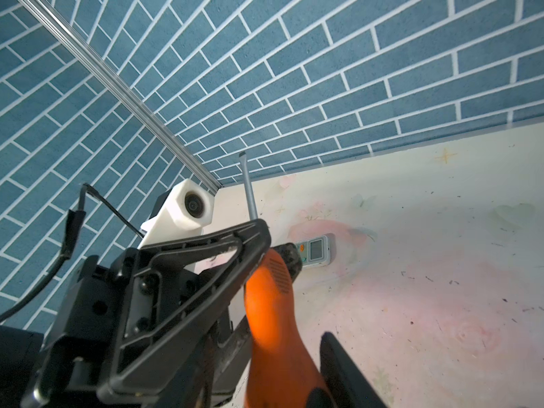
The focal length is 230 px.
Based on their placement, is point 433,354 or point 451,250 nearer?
point 433,354

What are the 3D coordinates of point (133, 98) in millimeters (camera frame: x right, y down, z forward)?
(-407, -288, 668)

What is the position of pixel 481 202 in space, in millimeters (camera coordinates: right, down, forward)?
(292, -2, 333)

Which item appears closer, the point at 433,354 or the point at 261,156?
the point at 433,354

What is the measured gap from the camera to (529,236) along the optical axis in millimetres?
283

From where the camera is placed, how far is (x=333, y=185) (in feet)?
1.693

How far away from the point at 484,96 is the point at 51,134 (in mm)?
879

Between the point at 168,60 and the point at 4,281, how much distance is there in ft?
1.870

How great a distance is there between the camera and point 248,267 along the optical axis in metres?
0.096

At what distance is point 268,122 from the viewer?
1.902 ft

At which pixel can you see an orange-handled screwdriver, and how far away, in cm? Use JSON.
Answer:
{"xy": [273, 300], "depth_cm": 8.6}

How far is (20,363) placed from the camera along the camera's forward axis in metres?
0.105

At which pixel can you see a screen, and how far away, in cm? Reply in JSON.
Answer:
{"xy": [317, 252], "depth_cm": 41.4}

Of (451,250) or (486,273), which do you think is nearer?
(486,273)

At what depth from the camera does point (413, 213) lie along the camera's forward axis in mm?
377

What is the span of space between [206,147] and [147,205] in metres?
0.251

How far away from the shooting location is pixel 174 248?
11.9 centimetres

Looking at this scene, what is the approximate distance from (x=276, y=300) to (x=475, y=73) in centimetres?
46.8

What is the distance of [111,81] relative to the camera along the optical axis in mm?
632
